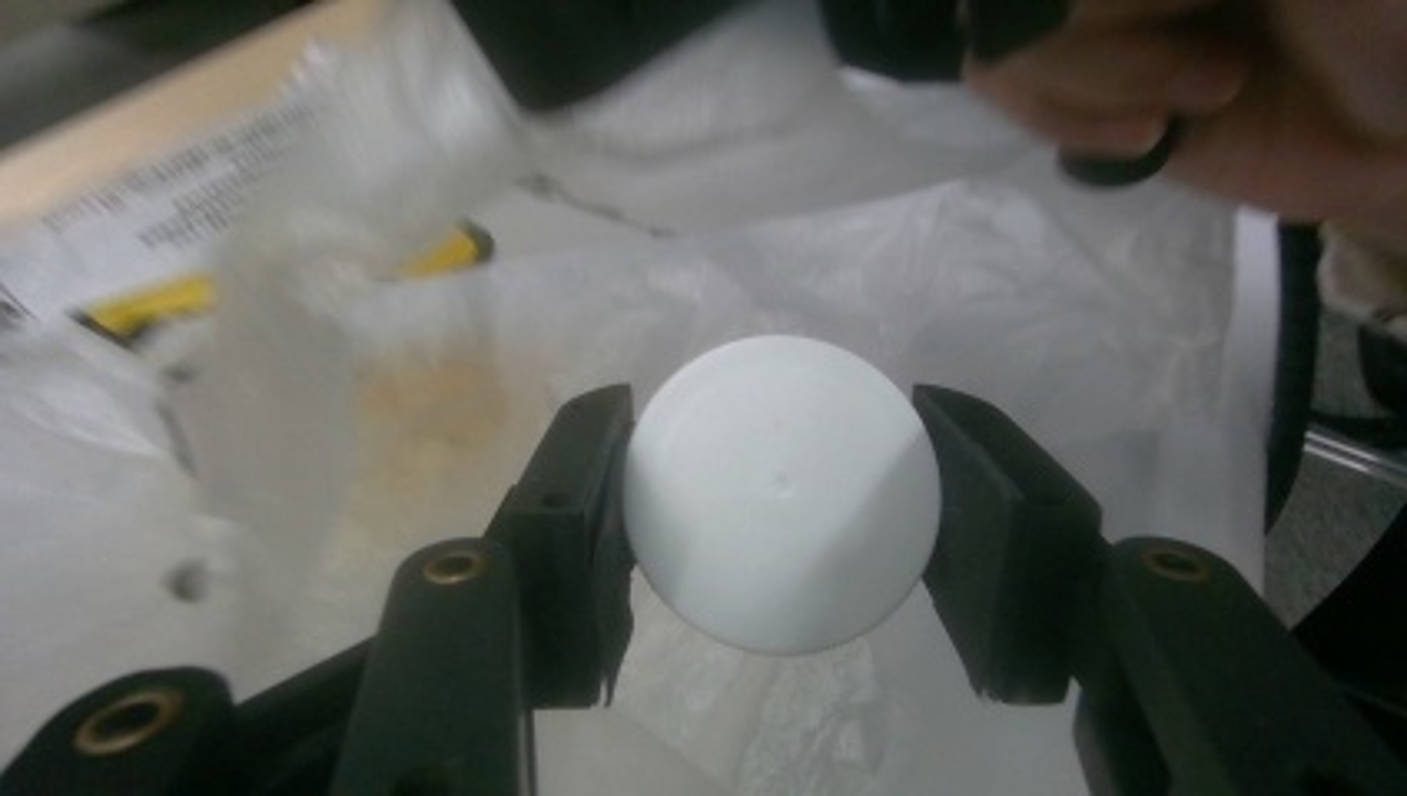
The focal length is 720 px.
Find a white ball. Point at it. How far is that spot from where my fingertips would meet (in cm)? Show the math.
Where the fingertips would meet: at (765, 446), depth ≈ 11.4 cm
White ball: at (784, 489), depth ≈ 7.7 cm
Ahead = object depth - fingertip depth = 7.7 - 11.4 = -3.7 cm
Right of the fingertips ≈ -0.1 cm
Down from the fingertips ≈ 0.2 cm
Total distance = √(ahead² + right² + down²) = √((-3.7)² + (-0.1)² + 0.2²) = 3.7 cm
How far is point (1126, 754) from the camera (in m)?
0.06
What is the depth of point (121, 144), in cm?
37.1
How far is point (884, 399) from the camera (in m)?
0.08
